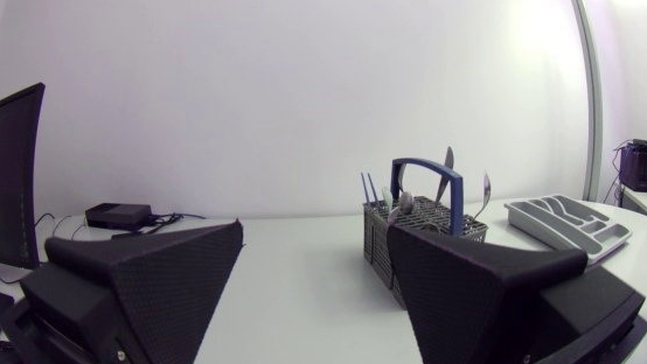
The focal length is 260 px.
The spot at [492, 329] is less than 2.2 centimetres from camera, true? Reply YES or NO.
Answer:
NO
Depth to the spot at [447, 301], please.
Answer:
5.9 centimetres
what is the distance from camera to the spot at [389, 338] minus the distance to the spot at [187, 313]
Answer:
24.3 centimetres
